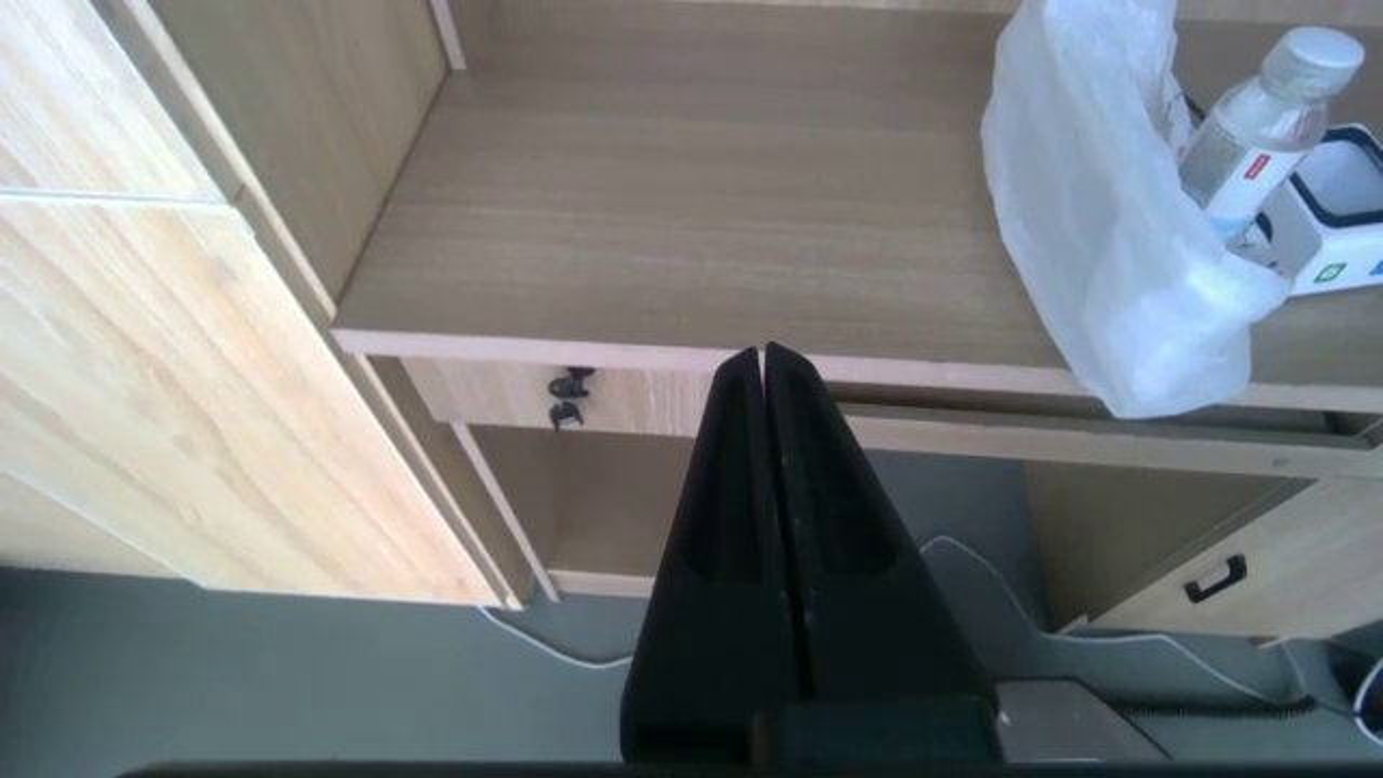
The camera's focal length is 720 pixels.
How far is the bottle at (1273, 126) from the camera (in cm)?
38.6
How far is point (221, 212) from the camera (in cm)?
42.7
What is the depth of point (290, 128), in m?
0.46
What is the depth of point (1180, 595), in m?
0.87
